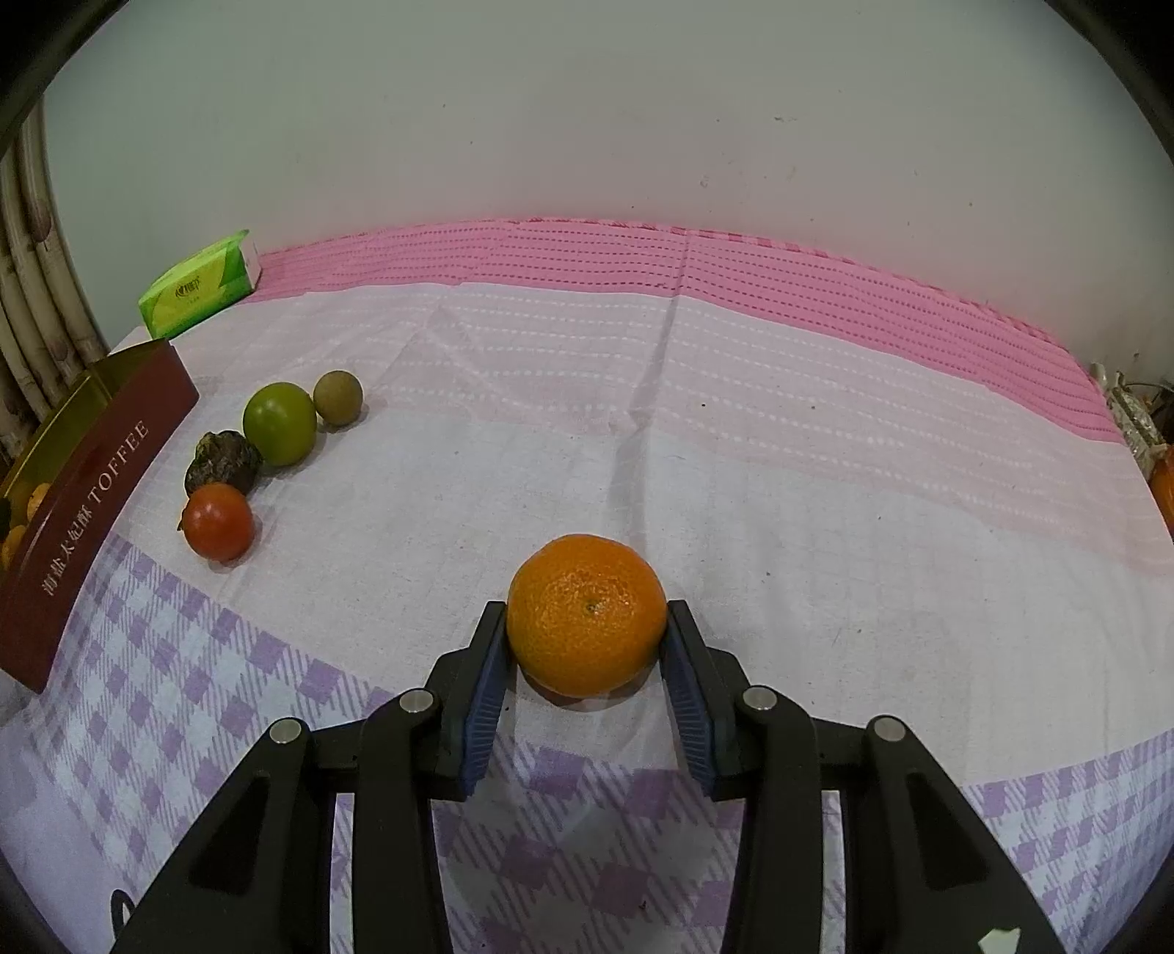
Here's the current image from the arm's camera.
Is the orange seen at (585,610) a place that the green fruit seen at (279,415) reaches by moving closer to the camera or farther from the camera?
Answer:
closer
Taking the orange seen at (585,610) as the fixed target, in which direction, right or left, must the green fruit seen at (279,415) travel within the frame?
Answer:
right
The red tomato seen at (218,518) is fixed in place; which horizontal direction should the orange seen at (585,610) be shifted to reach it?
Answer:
left
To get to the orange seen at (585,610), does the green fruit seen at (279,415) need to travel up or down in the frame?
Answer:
down
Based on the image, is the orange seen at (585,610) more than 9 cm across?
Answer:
no
